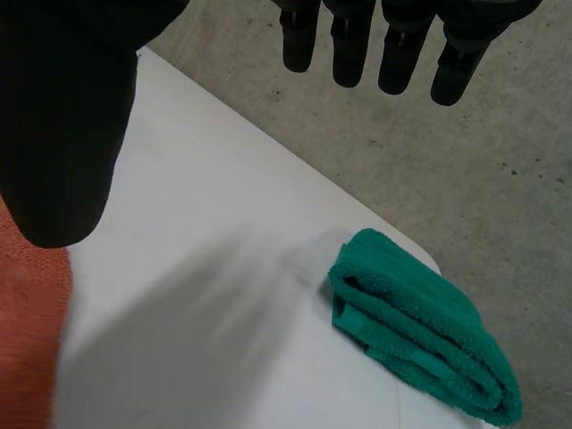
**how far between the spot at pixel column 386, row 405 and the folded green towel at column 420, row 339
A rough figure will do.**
58 mm.

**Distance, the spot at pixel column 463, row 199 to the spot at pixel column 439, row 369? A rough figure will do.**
449 mm.

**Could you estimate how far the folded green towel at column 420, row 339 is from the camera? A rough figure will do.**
288 mm.

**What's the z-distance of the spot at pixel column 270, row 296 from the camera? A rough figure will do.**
293 mm.

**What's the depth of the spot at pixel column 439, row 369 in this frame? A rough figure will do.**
285 mm.

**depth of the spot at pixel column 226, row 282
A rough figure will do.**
276 mm.

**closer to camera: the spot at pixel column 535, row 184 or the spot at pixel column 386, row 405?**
The spot at pixel column 386, row 405.

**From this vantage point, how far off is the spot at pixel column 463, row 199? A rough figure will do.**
653 mm.

